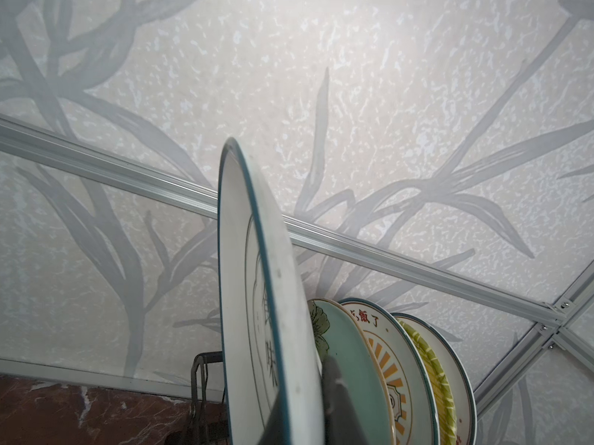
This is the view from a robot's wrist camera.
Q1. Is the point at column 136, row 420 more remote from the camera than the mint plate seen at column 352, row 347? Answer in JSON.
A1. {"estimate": true}

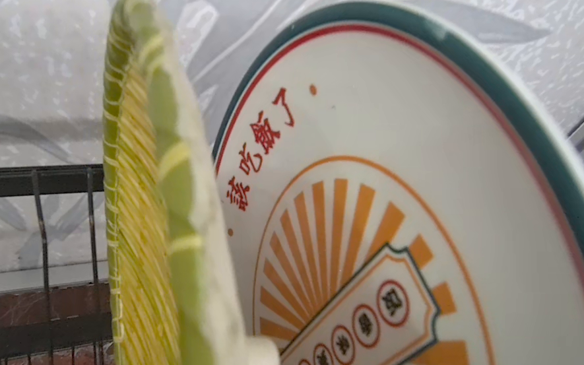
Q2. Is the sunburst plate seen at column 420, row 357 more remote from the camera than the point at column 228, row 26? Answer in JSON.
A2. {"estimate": false}

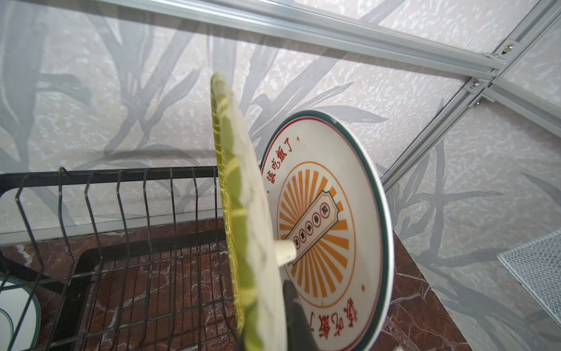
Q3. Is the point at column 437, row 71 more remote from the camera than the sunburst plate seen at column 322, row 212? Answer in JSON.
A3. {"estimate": true}

